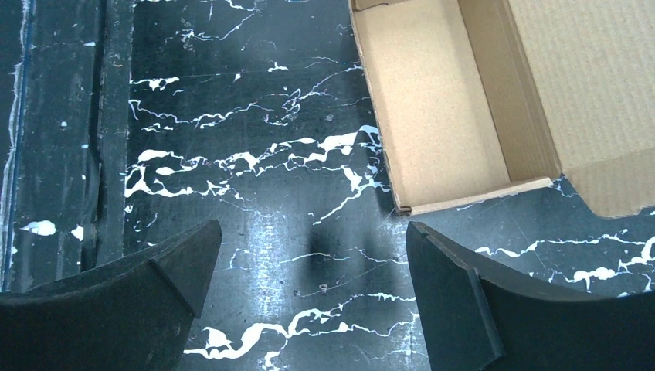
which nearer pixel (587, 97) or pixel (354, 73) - Pixel (587, 97).
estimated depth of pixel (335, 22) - 28 centimetres.
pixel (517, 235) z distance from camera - 25 centimetres.
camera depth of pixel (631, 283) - 24 centimetres.
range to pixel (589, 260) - 24 centimetres.
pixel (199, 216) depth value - 27 centimetres.
